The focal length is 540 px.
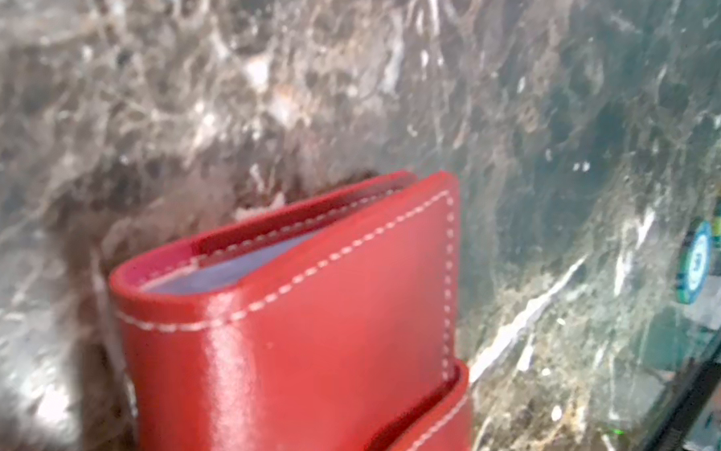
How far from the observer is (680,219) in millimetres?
303

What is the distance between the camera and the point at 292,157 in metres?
0.103

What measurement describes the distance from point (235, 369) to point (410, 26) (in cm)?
8.5

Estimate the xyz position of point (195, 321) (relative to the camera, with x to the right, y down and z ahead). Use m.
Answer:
(-0.020, 0.011, 0.063)

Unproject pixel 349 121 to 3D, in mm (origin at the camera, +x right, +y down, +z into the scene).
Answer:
(-4, -19, 114)

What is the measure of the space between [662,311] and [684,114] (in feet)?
0.277

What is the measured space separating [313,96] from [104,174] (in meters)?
0.045

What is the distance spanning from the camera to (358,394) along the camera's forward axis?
0.092 meters

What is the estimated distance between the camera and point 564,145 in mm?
194

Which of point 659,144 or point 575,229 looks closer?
point 575,229

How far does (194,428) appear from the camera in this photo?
65 millimetres

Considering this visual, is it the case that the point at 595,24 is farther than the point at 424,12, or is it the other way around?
the point at 595,24

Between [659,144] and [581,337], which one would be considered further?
[659,144]

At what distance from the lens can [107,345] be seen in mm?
74

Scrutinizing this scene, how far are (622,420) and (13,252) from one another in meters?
0.281

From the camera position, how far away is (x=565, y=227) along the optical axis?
20.3 centimetres

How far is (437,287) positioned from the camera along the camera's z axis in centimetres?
11.0

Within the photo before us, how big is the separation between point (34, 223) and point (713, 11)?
312 millimetres

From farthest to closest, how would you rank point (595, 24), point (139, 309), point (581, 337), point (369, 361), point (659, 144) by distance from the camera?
point (659, 144) > point (581, 337) > point (595, 24) > point (369, 361) > point (139, 309)

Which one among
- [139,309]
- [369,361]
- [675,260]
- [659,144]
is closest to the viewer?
[139,309]

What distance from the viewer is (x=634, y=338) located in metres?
0.274

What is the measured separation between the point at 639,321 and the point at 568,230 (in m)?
0.097

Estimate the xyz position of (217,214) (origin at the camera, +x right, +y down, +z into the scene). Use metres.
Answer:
(-0.025, -0.002, 0.090)
